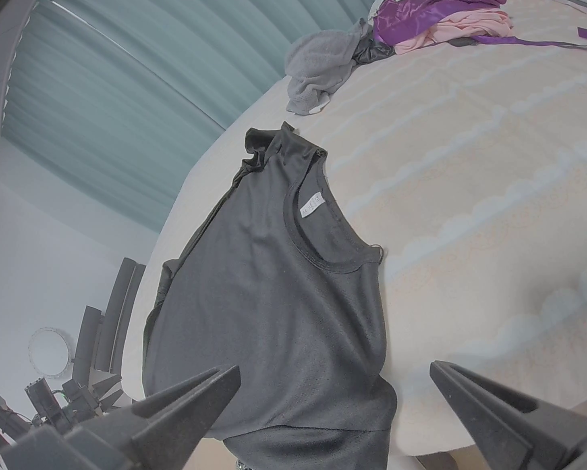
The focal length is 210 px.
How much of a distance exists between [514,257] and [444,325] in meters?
0.06

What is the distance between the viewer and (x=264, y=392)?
149 mm

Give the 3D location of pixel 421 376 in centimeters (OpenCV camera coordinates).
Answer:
(7.2, 8.1, 8.8)

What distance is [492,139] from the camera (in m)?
0.12

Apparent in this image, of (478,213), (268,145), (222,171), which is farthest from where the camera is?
(222,171)

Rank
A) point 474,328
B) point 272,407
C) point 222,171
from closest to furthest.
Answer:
1. point 474,328
2. point 272,407
3. point 222,171

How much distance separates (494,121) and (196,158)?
6.830 ft

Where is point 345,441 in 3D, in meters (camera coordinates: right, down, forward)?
(0.028, 0.128, 0.090)

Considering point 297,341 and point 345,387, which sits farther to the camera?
point 297,341

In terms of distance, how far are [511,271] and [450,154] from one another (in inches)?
4.51

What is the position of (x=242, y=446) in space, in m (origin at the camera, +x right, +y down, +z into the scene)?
(-0.055, 0.184, 0.130)

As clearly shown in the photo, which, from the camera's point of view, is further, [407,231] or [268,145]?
[268,145]

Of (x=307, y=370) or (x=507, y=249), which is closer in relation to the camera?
(x=507, y=249)

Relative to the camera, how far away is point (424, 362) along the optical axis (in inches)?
3.60

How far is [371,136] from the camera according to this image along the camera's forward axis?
232 millimetres

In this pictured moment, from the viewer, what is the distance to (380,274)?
141 millimetres

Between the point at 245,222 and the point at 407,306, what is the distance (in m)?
0.26

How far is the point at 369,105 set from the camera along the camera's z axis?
276 millimetres

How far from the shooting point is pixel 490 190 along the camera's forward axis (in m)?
0.11

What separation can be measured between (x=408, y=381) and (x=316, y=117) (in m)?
0.42

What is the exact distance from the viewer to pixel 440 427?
0.221 ft

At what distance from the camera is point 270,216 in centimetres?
27.4

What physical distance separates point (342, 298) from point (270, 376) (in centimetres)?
9.2
